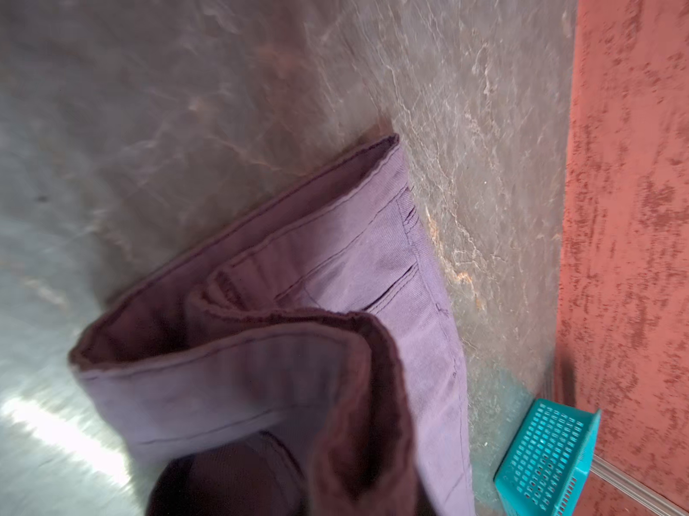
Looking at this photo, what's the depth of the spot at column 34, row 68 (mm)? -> Roughly 100 millimeters
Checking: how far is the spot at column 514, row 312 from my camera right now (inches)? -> Roughly 16.3 inches
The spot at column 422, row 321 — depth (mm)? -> Roughly 262 millimeters
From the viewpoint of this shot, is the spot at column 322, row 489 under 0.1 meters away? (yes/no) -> Yes
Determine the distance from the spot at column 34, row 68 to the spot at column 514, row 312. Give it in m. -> Roughly 0.491 meters
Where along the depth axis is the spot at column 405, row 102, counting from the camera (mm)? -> Roughly 194 millimeters
